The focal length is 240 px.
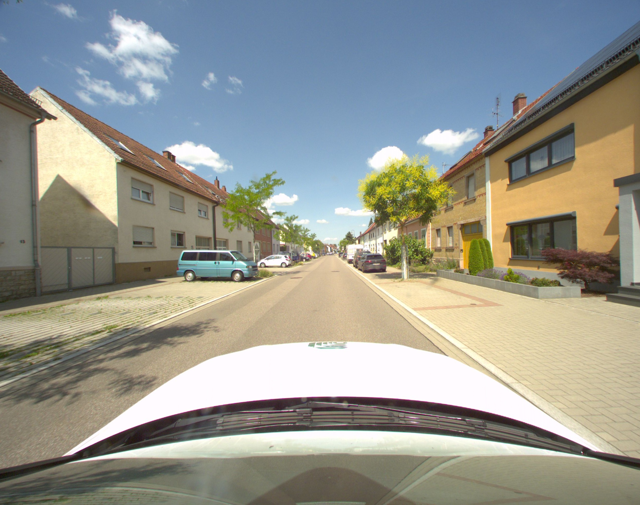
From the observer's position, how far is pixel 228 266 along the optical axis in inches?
551

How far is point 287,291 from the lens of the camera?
31.7 feet

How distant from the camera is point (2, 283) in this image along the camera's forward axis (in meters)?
8.58

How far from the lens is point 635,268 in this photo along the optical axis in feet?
19.7

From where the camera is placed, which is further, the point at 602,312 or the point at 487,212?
the point at 487,212

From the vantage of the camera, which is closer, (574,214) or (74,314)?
(74,314)

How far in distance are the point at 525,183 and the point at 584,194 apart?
2732 millimetres

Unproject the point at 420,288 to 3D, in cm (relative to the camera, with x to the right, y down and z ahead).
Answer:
(385, 151, 963)

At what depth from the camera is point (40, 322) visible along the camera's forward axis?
5.48 metres

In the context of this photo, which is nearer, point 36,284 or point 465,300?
point 465,300

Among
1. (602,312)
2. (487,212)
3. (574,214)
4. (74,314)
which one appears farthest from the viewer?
(487,212)

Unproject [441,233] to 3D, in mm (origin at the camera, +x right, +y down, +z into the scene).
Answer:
(9371, -1362, 19131)

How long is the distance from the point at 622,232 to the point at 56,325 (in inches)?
542

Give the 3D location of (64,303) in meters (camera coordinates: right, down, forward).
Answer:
(-8.36, 1.65, 7.69)

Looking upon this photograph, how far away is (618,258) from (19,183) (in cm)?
1976

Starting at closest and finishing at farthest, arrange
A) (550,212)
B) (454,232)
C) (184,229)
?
(550,212), (454,232), (184,229)

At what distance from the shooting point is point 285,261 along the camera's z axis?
91.9ft

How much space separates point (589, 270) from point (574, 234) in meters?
1.99

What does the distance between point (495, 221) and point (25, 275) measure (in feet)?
68.9

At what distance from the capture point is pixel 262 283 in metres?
13.0

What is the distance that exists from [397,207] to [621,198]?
22.2 feet

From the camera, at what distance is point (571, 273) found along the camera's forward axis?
7121mm

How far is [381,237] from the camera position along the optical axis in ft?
149
